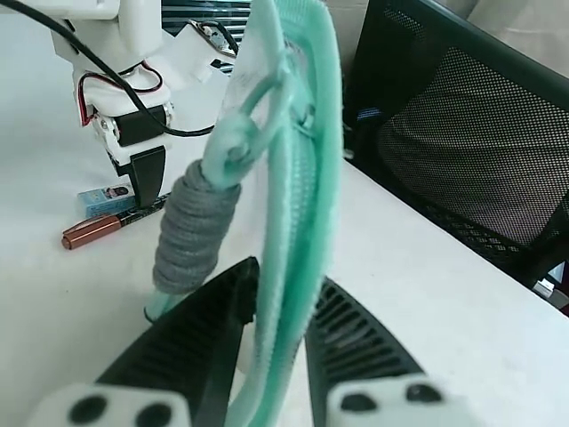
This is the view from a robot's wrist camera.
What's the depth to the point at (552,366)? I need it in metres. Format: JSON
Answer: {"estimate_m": 0.325}
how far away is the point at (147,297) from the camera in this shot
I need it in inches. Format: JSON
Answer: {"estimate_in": 9.7}
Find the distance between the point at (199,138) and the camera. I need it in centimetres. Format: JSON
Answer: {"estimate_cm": 35.4}
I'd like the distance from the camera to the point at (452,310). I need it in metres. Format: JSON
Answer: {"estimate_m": 0.326}
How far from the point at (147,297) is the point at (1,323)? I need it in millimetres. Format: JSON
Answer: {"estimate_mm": 74}
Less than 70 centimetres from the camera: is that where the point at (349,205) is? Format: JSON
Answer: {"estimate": true}
